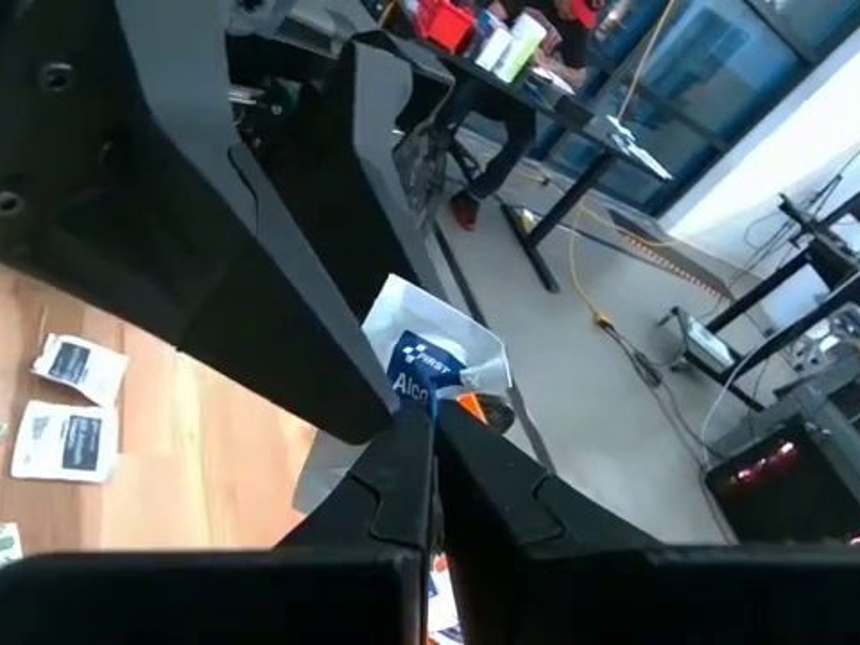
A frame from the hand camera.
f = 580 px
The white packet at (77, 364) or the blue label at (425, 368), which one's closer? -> The blue label is closer to the camera.
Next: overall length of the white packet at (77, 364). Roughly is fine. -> My estimate is 0.06 metres.
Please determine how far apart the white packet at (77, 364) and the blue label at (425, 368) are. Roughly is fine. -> It's about 0.36 metres.
